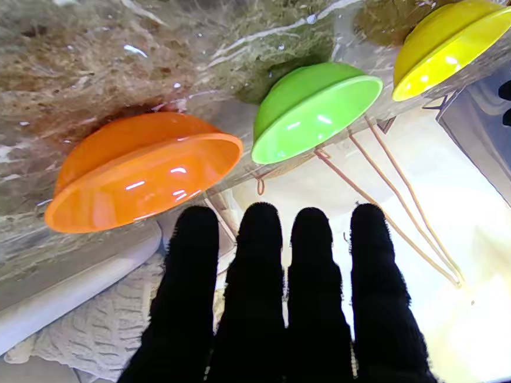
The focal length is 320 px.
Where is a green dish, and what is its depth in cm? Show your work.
Location: (318, 98)
Edges: (254, 142), (361, 71)
Size in the image = √((361 - 254)² + (142 - 71)²) = 128 px
Real size ≈ 11.0 cm
Distance from the camera = focal length × real size / size in the image = 320 × 11.0 / 128 = 27.5 cm
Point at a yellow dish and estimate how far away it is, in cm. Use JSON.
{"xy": [462, 28], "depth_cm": 30.8}
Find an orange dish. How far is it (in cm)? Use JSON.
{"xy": [121, 192], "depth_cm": 26.8}
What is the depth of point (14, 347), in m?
0.423
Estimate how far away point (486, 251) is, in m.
0.810
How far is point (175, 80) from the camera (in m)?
0.222
